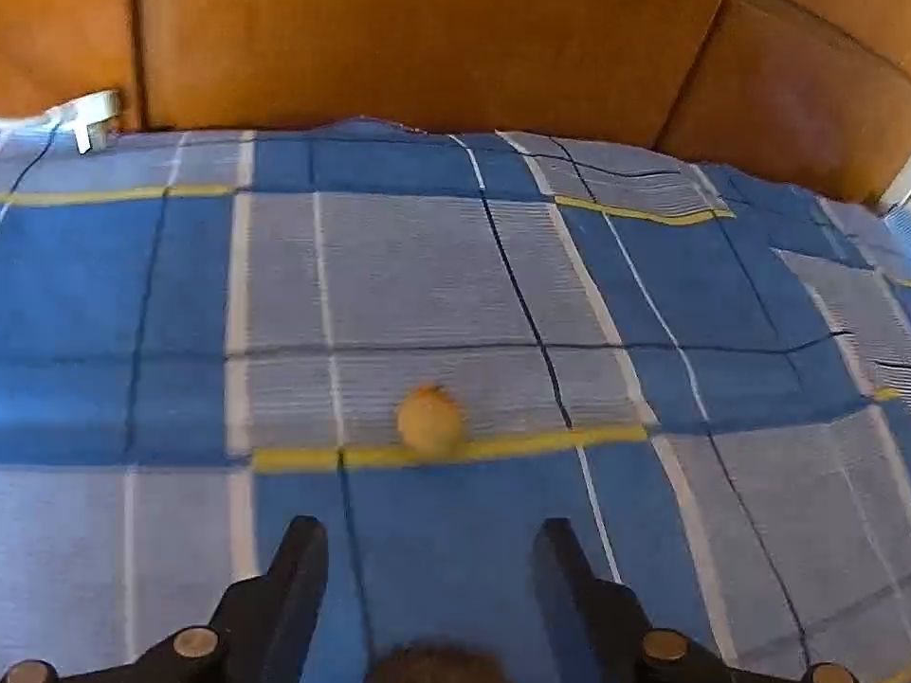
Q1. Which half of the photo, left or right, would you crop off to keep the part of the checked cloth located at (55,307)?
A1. right

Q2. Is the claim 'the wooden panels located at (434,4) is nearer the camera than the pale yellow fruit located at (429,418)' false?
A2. yes

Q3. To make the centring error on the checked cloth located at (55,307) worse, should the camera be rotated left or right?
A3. right

